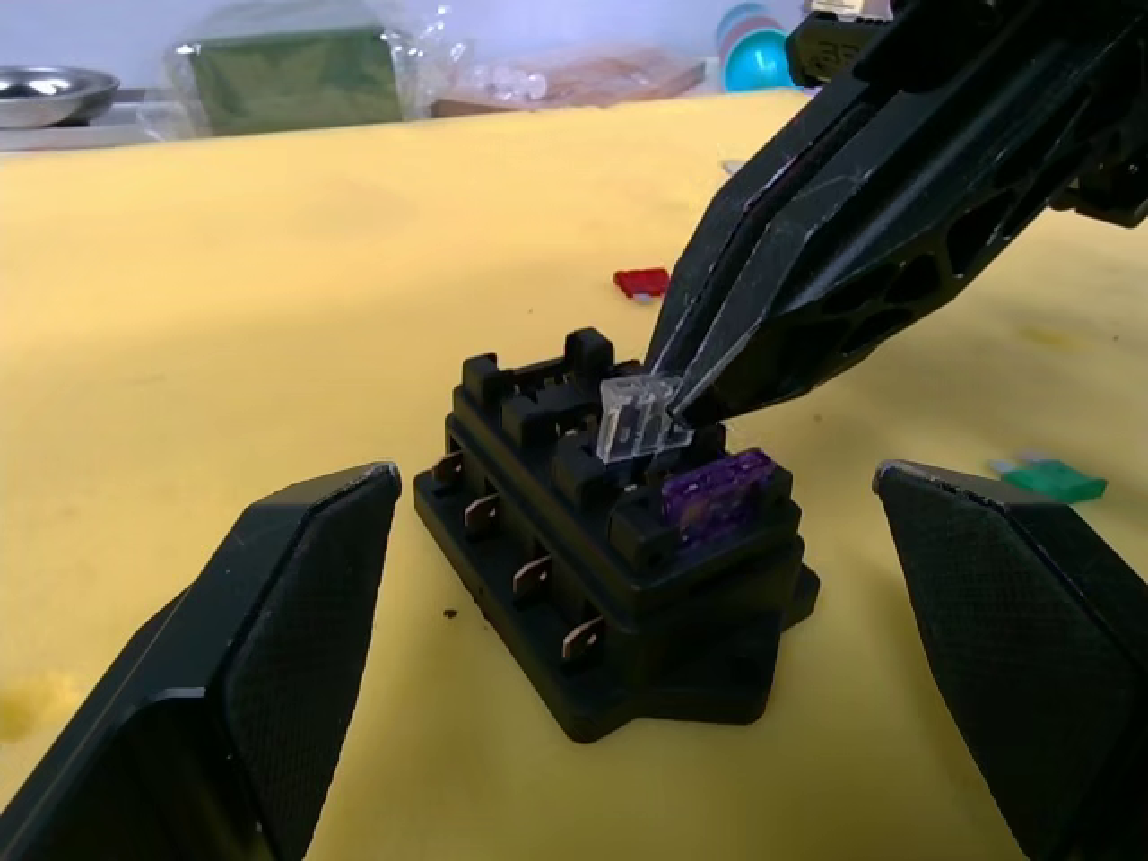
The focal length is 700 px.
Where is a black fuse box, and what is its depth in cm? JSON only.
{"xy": [628, 623], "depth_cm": 10.1}
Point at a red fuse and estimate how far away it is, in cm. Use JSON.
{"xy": [635, 282], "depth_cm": 23.9}
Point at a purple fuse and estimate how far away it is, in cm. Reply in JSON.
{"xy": [707, 501], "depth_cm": 9.9}
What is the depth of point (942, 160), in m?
0.088
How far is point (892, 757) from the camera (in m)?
0.097
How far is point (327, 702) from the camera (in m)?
0.074
